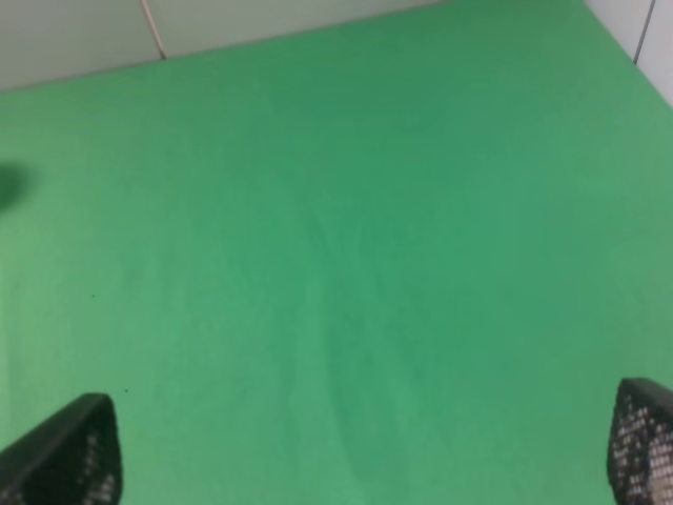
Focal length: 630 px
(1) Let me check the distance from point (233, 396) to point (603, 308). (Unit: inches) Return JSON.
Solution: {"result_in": 9.2}
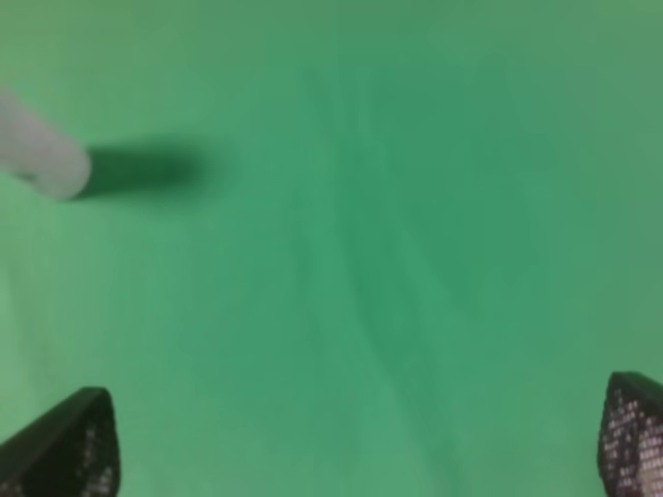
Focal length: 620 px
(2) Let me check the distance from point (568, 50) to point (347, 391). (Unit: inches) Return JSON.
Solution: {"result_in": 9.4}
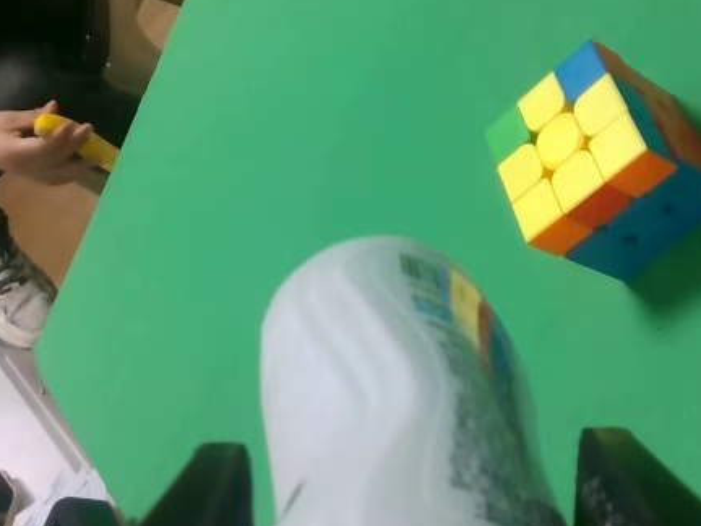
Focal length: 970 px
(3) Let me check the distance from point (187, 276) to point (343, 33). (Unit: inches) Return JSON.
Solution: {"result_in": 6.8}
